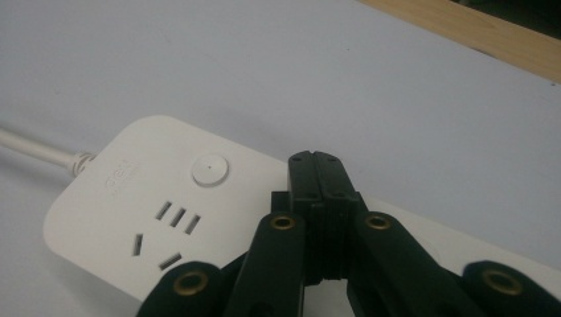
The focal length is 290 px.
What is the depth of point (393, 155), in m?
0.162
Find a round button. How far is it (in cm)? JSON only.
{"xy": [211, 171], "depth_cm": 11.3}
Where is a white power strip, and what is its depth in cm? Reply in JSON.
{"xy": [134, 198], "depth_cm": 10.7}
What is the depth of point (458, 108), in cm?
18.2
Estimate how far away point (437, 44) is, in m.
0.216
